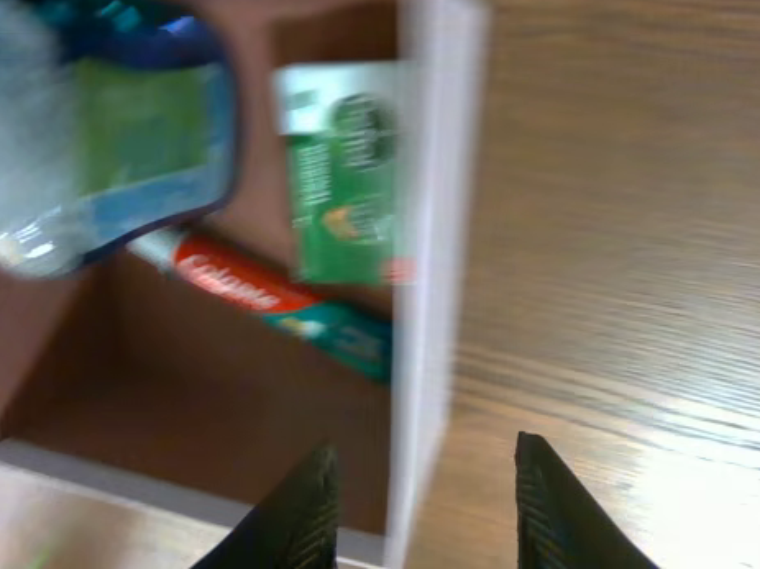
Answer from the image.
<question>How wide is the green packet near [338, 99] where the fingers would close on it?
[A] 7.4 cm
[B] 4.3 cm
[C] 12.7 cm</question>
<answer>[B]</answer>
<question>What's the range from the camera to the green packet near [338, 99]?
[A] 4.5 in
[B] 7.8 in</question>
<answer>[B]</answer>
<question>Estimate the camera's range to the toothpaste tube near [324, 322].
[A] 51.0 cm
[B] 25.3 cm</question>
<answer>[B]</answer>
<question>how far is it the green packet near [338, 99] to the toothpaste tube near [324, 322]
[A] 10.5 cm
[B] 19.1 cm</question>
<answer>[A]</answer>
